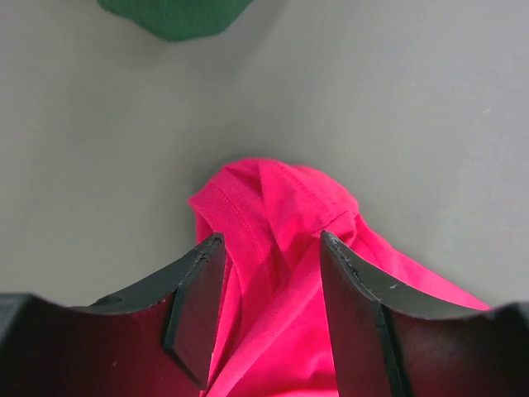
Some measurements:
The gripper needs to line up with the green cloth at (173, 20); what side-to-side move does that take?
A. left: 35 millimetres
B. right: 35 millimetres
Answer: A
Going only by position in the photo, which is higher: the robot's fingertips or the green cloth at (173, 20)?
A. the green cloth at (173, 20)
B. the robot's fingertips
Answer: A
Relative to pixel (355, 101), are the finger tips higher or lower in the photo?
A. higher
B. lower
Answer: B
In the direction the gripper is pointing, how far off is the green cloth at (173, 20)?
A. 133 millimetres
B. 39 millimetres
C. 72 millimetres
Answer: B
